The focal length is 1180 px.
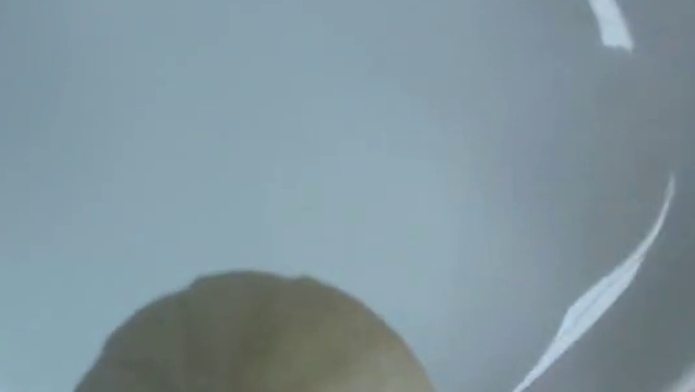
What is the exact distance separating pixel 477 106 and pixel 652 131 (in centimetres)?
2.9

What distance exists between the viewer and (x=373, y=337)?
125mm

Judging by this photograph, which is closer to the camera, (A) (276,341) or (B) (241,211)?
(A) (276,341)

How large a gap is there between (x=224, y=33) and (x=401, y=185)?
42mm

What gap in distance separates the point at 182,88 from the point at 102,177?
0.02 meters

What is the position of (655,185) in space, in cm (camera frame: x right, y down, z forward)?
(5.0, -0.1, 20.4)

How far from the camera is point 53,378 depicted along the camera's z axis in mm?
229

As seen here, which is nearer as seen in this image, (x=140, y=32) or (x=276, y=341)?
(x=276, y=341)

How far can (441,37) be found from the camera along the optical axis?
0.21 meters

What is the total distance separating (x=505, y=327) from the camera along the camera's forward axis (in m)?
0.21

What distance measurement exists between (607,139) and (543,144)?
0.01 metres

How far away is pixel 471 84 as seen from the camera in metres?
0.21

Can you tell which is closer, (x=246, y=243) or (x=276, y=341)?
(x=276, y=341)

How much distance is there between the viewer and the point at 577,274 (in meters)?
0.21

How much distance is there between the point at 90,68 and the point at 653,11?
0.10 metres

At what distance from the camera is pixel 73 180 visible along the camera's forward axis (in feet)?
0.72

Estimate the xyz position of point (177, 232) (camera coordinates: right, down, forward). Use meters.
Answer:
(-0.032, 0.007, 0.221)

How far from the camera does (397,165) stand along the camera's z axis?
0.702 ft

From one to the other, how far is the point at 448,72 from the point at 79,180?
0.232 ft

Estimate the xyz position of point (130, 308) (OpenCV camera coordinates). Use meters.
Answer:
(-0.042, 0.022, 0.225)

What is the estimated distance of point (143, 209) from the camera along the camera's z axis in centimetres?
22.1
